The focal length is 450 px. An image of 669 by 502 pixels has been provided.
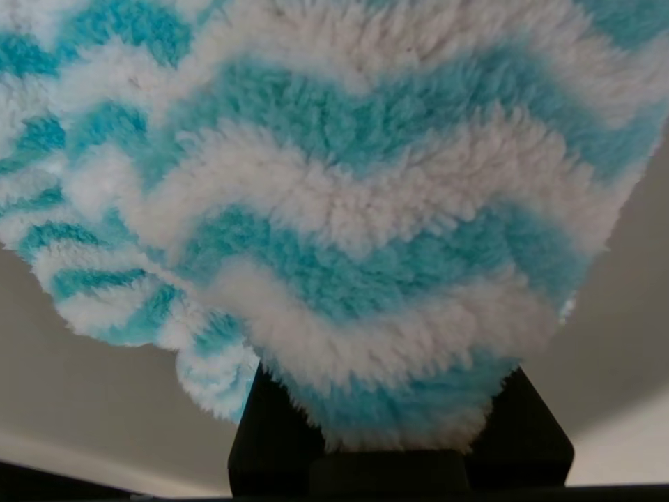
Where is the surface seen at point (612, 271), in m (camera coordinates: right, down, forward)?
(0.083, 0.006, 0.134)

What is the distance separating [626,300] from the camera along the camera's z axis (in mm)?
129

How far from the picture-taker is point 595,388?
0.132m

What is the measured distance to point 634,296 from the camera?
128 mm

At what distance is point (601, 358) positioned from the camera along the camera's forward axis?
13.2cm

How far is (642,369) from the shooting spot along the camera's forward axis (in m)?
0.124

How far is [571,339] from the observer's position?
0.140 meters

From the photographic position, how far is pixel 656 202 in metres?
0.126

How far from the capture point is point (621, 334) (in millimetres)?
129

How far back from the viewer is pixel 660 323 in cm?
12.2
